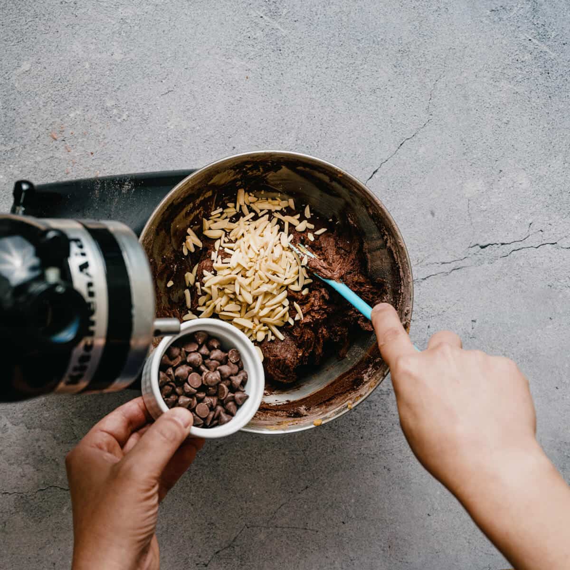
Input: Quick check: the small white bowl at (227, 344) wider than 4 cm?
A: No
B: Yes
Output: B
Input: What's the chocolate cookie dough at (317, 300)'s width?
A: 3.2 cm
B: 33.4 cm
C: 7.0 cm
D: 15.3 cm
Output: D
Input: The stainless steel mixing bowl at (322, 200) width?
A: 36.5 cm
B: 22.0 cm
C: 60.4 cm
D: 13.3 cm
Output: B
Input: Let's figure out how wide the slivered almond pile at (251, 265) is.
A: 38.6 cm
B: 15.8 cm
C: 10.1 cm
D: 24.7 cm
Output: C
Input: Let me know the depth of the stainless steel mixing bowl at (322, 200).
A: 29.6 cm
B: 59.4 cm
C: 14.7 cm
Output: B
